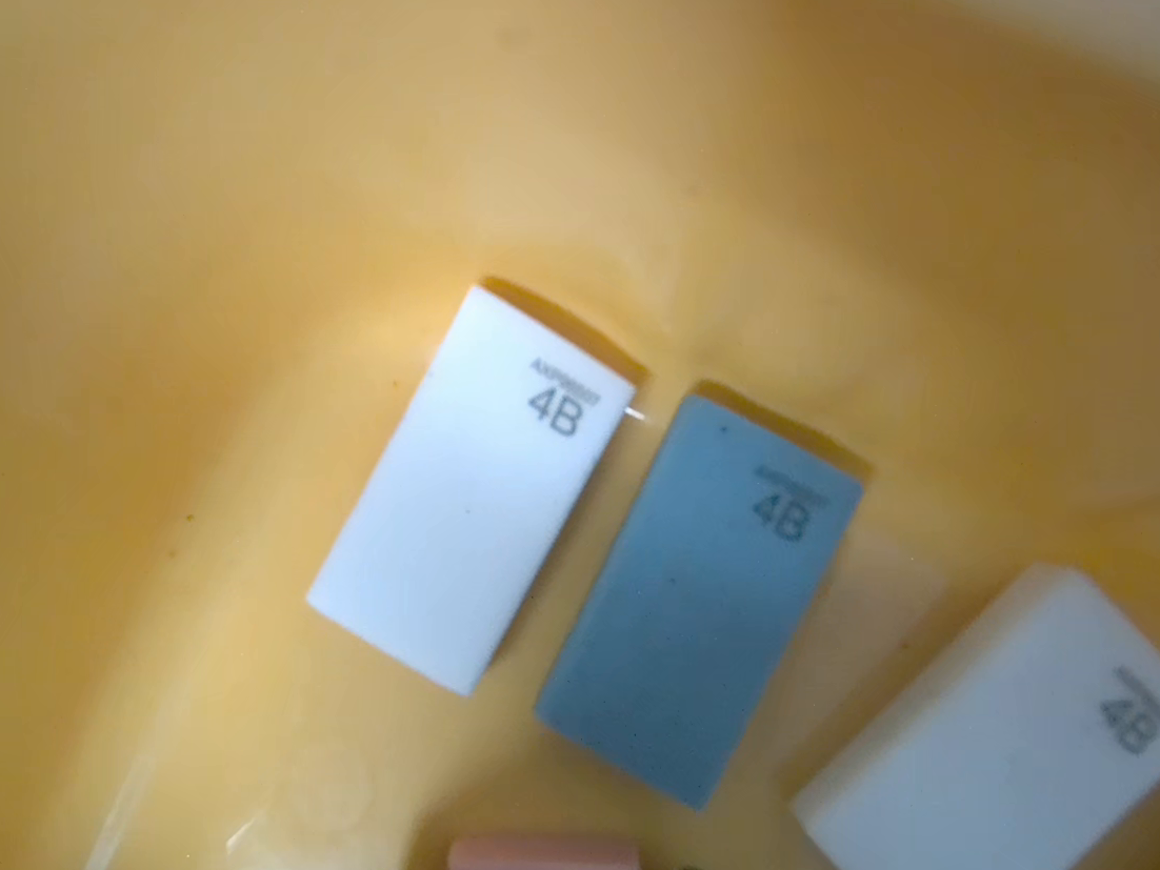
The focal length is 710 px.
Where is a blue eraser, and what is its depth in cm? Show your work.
Location: (719, 559)
Edge pixels: (615, 765), (779, 437)
Size in pixels = √((779 - 615)² + (765 - 437)²) = 367 px
Actual size ≈ 4.4 cm
Depth = focal length · actual size / size in pixels = 710 · 4.4 / 367 = 8.5 cm
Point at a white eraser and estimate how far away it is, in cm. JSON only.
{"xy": [1041, 726], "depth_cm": 8.4}
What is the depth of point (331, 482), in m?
0.104
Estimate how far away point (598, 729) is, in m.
0.090
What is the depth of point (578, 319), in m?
0.095
